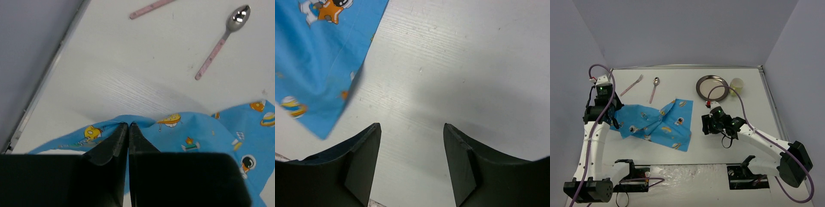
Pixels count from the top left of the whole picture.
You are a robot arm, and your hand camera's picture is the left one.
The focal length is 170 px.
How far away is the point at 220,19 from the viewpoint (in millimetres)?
414

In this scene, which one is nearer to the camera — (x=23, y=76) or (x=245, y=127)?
(x=23, y=76)

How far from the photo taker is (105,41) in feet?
1.29

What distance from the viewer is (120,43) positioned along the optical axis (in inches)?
15.56

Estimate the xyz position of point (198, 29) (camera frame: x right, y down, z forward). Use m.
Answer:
(0.154, -0.188, 0.409)

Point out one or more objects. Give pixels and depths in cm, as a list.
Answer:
- handle (152, 7): 39.9 cm
- blue cartoon-printed cloth mat (206, 133): 35.5 cm

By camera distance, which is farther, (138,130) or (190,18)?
(190,18)

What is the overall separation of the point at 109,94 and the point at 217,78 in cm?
26.1

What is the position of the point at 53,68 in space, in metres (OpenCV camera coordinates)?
(-0.191, -0.087, 0.389)

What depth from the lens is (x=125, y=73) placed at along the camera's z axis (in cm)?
39.2

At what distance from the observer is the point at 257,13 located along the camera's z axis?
42.0 cm

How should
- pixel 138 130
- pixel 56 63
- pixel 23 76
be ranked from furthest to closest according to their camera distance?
pixel 56 63 → pixel 23 76 → pixel 138 130

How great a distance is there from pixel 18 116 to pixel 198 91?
429 mm

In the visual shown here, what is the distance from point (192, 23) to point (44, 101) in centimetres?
40.0

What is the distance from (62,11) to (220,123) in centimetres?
45.0

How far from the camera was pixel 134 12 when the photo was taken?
39.7cm

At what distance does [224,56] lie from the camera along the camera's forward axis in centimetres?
40.9

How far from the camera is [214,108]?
0.40m
